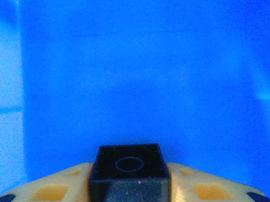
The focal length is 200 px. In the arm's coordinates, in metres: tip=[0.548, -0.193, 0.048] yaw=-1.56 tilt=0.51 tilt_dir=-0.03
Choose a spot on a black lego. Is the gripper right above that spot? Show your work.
Black lego: pixel (130, 166)
Spot straight below the gripper: (129, 173)
Gap right in the picture ~ 0.001 m
Gap up in the picture ~ 0.004 m
Picture right, in the arm's axes = (cos(yaw), sin(yaw)) = (cos(-1.56), sin(-1.56)) = (0.011, -1.000)
Picture up, in the arm's axes = (-sin(yaw), cos(yaw)) = (1.000, 0.011)
Move = gap right * picture right + gap up * picture up = 0.001 * (0.011, -1.000) + 0.004 * (1.000, 0.011) = (0.004, -0.001) m
New position = tip + move = (0.548, -0.193) + (0.004, -0.001) = (0.552, -0.194) m
Length of the move = sqrt(0.004**2 + (-0.001)**2) = 0.004 m
Lined up (within 0.02 m)? 0.004 < 0.02, so yes
